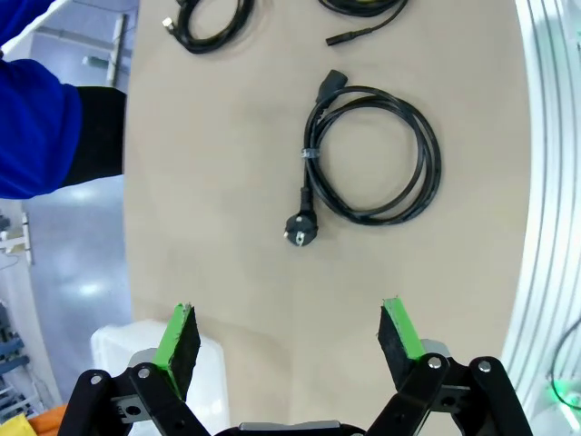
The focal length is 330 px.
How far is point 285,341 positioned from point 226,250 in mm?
149

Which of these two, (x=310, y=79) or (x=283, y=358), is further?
(x=283, y=358)

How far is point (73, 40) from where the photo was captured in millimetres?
1327

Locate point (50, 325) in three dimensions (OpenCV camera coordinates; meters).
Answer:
(-2.198, 0.936, 2.369)

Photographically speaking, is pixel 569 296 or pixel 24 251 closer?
pixel 569 296

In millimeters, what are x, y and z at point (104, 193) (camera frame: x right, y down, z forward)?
(-1133, -190, 1806)

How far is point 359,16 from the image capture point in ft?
1.12

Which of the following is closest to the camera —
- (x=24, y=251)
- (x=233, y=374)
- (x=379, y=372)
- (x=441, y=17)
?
(x=441, y=17)

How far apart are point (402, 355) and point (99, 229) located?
2.16 metres

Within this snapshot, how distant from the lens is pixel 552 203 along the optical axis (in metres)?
0.40

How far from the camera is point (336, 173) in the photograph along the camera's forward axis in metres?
0.38

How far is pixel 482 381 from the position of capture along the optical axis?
80 mm

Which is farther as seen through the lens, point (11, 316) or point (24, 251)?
point (11, 316)

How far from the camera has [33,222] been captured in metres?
2.27

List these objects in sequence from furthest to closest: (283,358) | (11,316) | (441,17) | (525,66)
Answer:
(11,316), (283,358), (441,17), (525,66)

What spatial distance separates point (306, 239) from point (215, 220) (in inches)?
5.87

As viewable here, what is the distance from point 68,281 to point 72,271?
0.410 feet

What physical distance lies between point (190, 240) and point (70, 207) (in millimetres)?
2073

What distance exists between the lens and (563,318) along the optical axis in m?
0.40

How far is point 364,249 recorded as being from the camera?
378 mm

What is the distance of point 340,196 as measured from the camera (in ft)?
1.25

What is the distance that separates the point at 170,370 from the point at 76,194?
233.5 centimetres

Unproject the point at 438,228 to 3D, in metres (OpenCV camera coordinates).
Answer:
(0.166, 0.005, 0.344)
